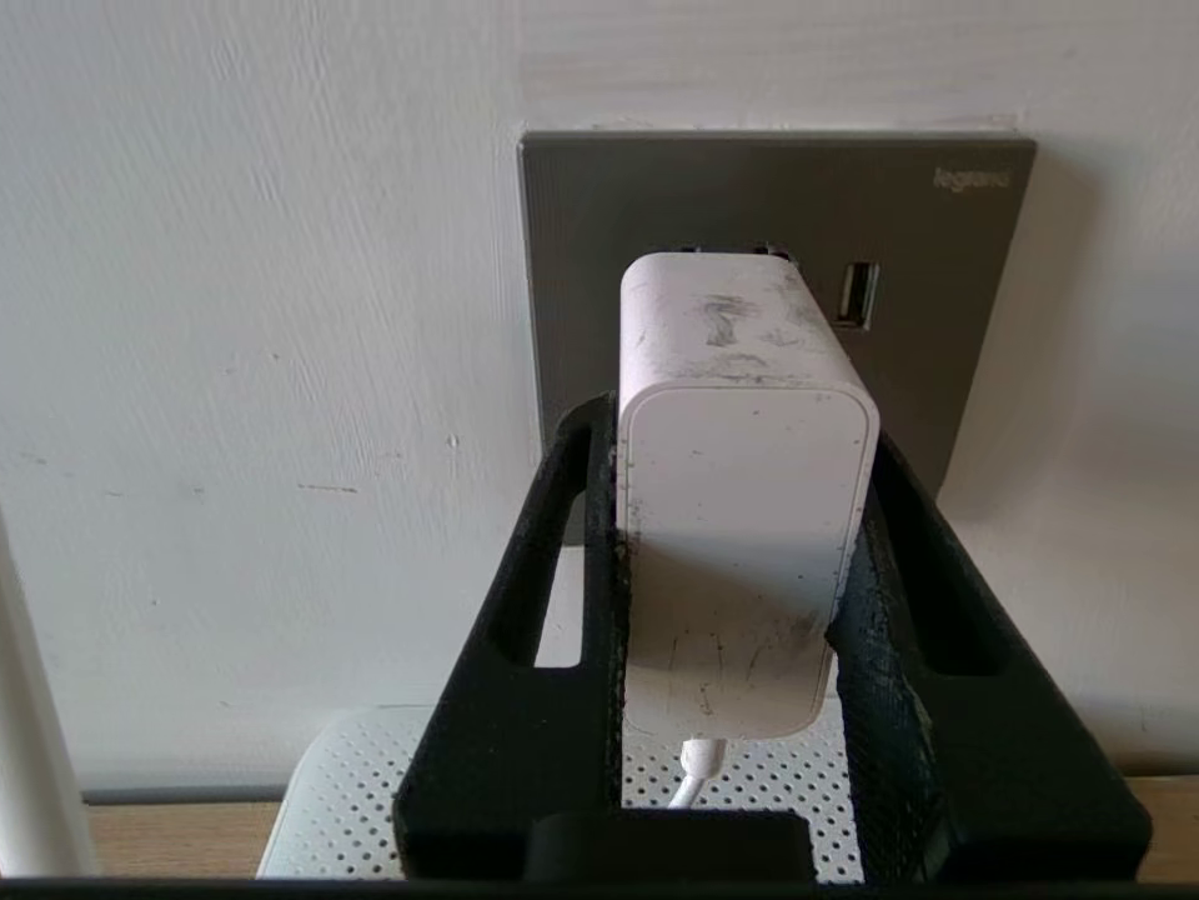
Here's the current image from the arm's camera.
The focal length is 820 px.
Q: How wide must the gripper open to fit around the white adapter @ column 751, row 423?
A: Around 0.028m.
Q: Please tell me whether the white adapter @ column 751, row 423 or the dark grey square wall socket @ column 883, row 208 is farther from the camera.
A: The dark grey square wall socket.
